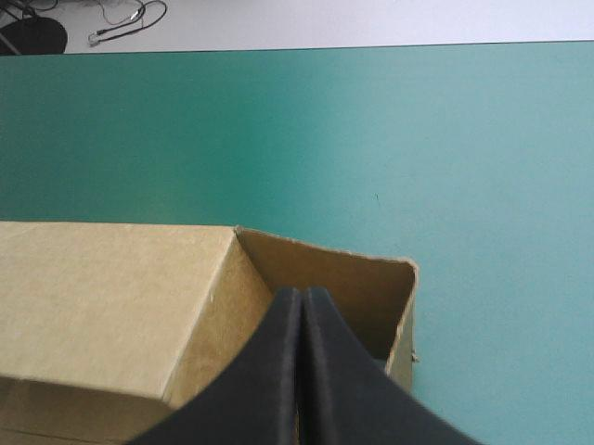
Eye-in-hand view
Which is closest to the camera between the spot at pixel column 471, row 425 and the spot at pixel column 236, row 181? spot at pixel column 471, row 425
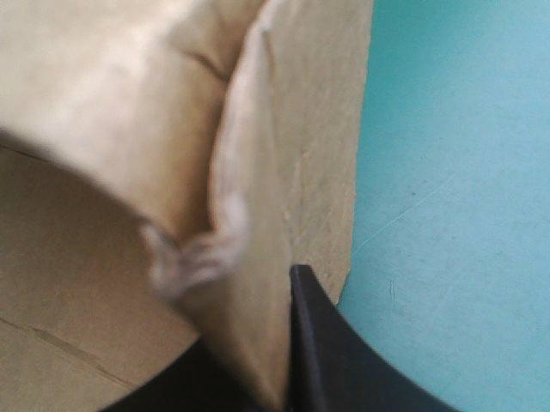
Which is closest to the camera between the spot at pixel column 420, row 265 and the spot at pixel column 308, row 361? spot at pixel column 308, row 361
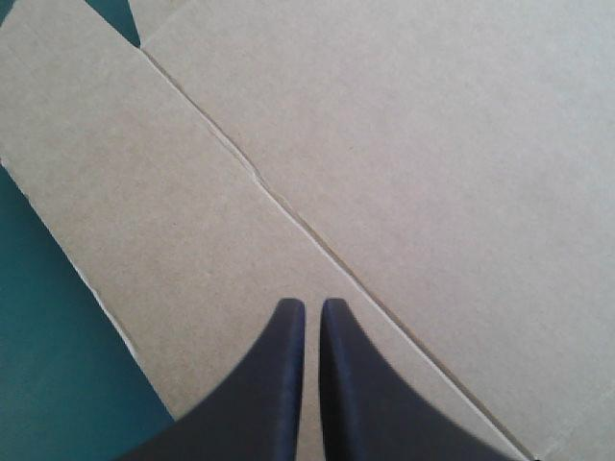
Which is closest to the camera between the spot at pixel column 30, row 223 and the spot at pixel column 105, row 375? spot at pixel column 105, row 375
